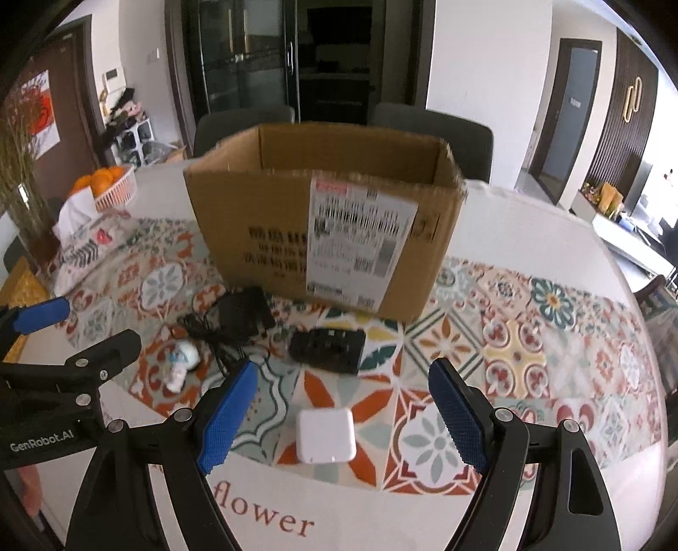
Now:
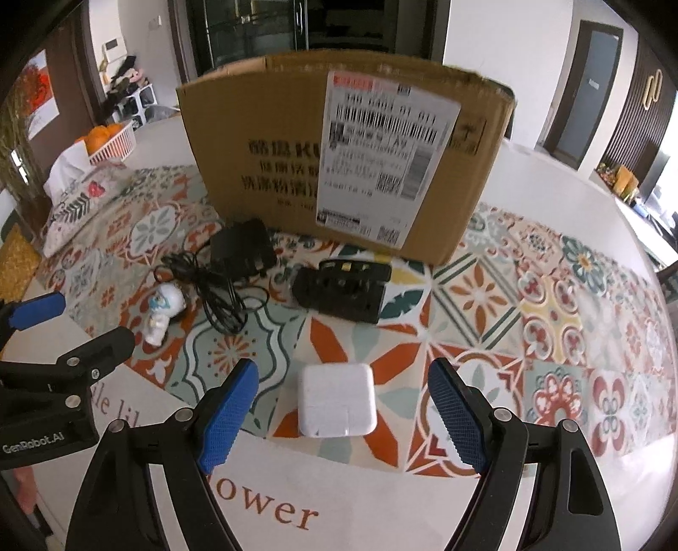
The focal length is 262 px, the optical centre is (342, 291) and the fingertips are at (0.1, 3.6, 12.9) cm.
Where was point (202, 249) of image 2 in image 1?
[210, 310]
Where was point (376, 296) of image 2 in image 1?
[355, 354]
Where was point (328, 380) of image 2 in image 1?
[319, 420]
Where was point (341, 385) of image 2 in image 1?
[328, 424]
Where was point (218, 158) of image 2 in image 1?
[223, 237]
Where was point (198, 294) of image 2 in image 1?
[209, 349]
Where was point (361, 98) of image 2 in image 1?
[338, 200]
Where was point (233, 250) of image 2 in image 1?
[238, 314]
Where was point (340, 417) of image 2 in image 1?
[328, 448]
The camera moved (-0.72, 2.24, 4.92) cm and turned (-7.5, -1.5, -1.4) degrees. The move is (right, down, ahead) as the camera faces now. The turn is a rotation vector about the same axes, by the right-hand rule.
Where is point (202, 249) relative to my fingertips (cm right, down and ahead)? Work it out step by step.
In image 1: (210, 310)
Lens distortion: too large to triangulate
Depth by eye ≈ 23.4 cm
Right of the camera ≈ -14.1 cm
Down from the camera ≈ -4.2 cm
Offset = (right, down, depth) - fingertips = (-14.1, -4.2, 23.4) - (0.1, 3.6, 12.9) = (-14.2, -7.8, 10.5) cm
Between the fingers? no
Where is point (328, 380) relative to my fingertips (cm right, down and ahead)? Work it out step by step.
In image 1: (319, 420)
Lens distortion: small
With the camera's turn undone = (319, 420) rotated by (7.5, 1.5, 1.4) degrees = (324, 379)
Parallax in x = 324 - 328 = -4 px, too small to triangulate
Depth by eye ≈ 14.4 cm
Right of the camera ≈ -0.8 cm
Down from the camera ≈ 5.1 cm
Offset = (right, down, depth) - fingertips = (-0.8, 5.1, 14.4) - (0.1, 3.6, 12.9) = (-0.9, 1.5, 1.5) cm
Between the fingers? maybe
